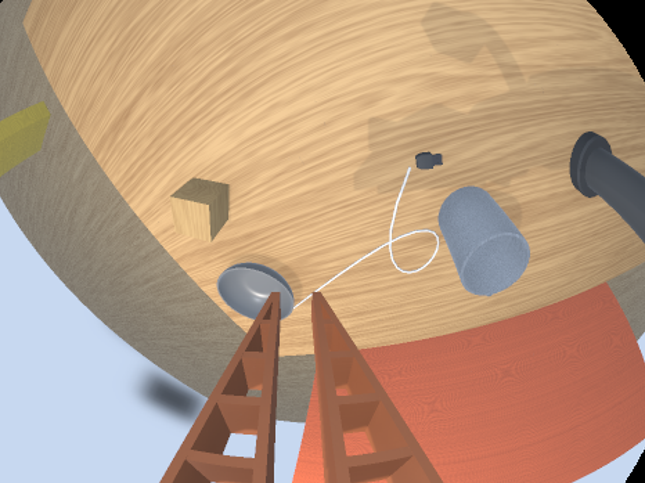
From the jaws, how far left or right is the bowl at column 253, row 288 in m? 0.069 left
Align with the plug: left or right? right
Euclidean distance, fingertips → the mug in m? 0.183
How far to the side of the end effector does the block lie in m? 0.108 left
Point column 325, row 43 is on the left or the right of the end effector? right
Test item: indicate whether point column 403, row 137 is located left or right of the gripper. right
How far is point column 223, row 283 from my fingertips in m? 0.281
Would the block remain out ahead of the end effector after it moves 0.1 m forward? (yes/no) Yes
